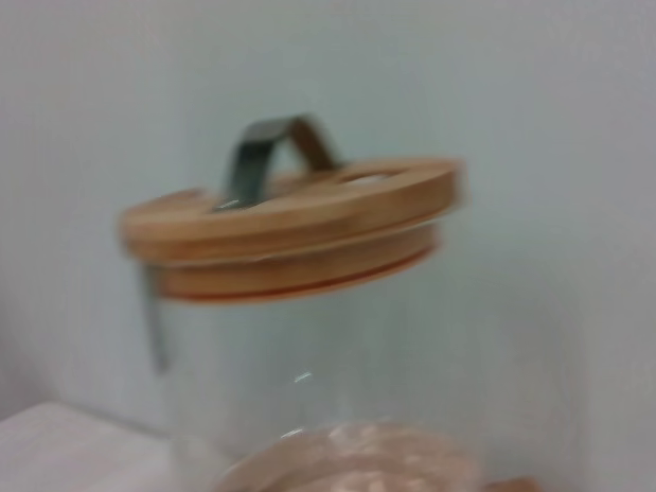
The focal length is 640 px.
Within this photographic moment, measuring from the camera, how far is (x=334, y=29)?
44.5cm

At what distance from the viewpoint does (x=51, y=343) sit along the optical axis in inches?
33.15

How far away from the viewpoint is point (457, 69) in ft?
1.31

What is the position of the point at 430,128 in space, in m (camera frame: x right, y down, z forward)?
(0.068, -0.077, 0.422)

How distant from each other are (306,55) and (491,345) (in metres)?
0.24

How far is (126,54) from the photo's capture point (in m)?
0.59

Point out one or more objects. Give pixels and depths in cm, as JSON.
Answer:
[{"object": "wooden lid", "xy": [294, 222], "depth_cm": 25.4}]

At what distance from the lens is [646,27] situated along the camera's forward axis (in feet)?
1.06

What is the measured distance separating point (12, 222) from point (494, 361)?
2.076 ft

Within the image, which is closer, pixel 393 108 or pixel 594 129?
pixel 594 129

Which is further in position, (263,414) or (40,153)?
(40,153)

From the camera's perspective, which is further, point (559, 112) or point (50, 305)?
point (50, 305)

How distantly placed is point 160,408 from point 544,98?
1.813 feet

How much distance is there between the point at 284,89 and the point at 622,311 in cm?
28.2

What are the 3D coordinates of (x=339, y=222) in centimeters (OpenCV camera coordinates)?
(0.5, -1.0, 25.5)

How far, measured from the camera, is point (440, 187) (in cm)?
27.7

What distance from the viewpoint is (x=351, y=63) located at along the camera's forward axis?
1.461ft

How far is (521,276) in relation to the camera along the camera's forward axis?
1.350 ft
